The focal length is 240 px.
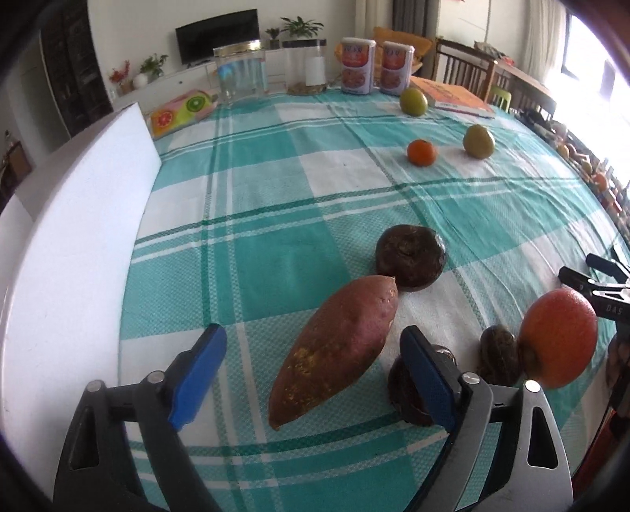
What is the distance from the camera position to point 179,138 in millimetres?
311

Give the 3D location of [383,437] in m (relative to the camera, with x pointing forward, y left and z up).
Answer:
(0.105, -0.040, -0.098)

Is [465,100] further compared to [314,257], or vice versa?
[465,100]

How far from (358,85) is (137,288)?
18.84 inches

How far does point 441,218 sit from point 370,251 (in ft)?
0.272

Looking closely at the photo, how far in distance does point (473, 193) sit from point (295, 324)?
0.761 ft

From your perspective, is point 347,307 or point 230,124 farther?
point 230,124

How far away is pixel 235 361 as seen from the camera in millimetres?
133

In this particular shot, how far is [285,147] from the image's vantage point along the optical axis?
0.266 meters

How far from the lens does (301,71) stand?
352mm

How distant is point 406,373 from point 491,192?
0.808 ft

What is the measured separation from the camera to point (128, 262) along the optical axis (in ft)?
0.571

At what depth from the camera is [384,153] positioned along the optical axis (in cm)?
25.7

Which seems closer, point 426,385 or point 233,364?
point 426,385

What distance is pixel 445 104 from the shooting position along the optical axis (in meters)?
0.363

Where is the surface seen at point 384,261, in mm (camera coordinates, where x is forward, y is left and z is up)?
(151, -46, -1)

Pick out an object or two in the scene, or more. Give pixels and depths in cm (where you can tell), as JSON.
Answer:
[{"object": "sweet potato", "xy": [339, 347], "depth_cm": 10.5}, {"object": "white board", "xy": [67, 252]}]

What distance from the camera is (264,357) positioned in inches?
5.33
